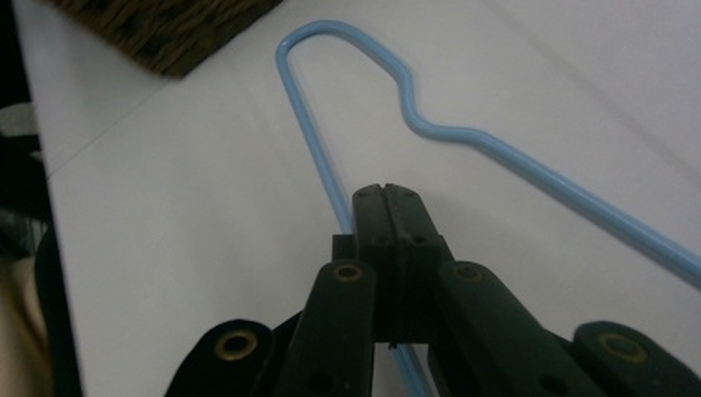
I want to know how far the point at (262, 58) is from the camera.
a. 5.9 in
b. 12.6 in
a
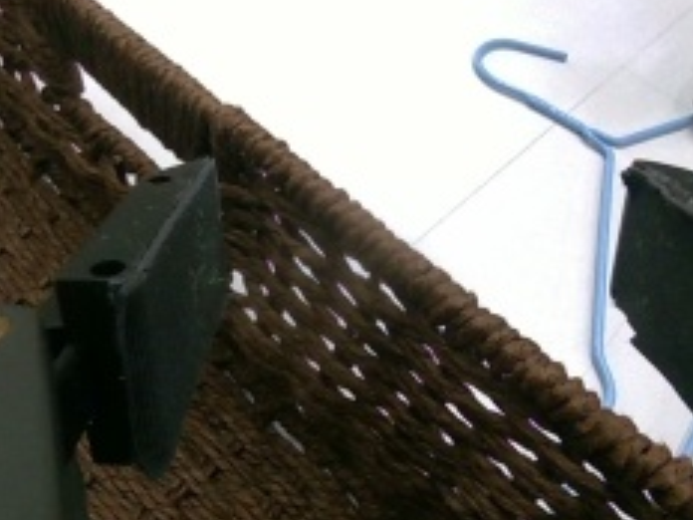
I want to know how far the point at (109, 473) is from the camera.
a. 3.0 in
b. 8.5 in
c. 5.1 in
b
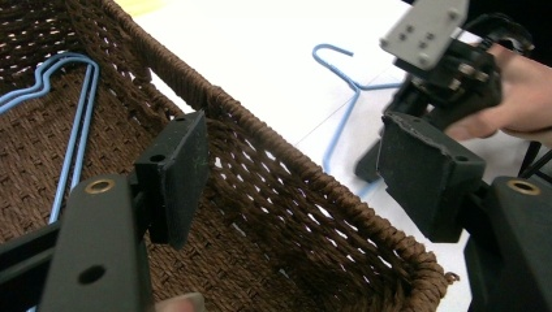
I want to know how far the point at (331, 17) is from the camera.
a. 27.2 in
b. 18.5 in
b
